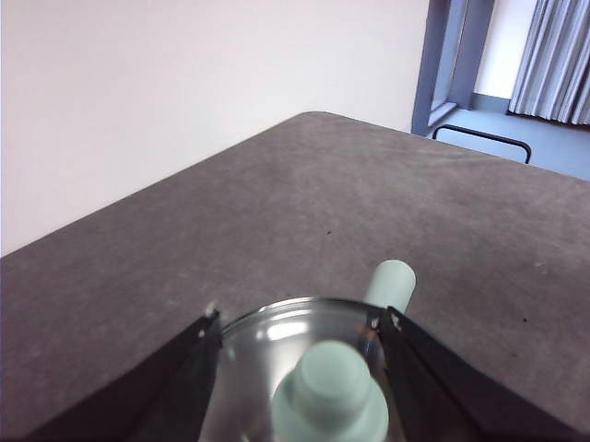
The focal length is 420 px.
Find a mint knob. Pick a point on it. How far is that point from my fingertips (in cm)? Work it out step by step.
Where the fingertips would meet: at (301, 306), depth ≈ 13.3 cm
Mint knob: at (329, 400), depth ≈ 16.0 cm
Ahead = object depth − fingertip depth = 16.0 − 13.3 = 2.7 cm
Right of the fingertips ≈ 1.1 cm
Down from the fingertips ≈ 4.1 cm
Straight-line distance = √(ahead² + right² + down²) = √(2.7² + 1.1² + 4.1²) = 5.0 cm
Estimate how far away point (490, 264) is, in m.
0.50
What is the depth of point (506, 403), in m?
0.07
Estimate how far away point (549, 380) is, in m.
0.38
